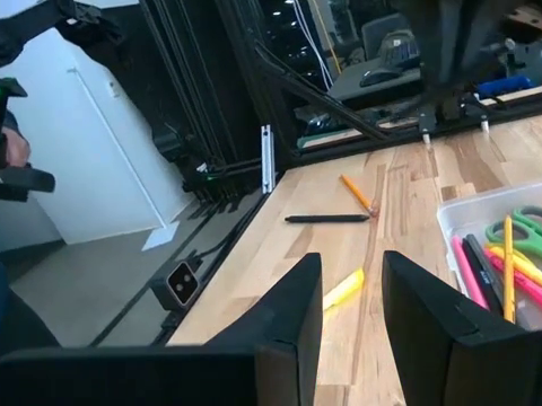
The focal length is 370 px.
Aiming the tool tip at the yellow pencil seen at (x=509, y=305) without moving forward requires 143 mm right and 121 mm down.
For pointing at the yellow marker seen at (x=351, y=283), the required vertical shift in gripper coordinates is down.
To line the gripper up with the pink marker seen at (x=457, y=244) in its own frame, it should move 141 mm right and 123 mm down.
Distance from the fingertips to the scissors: 313 mm.
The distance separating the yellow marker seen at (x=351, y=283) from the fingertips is 293 mm.
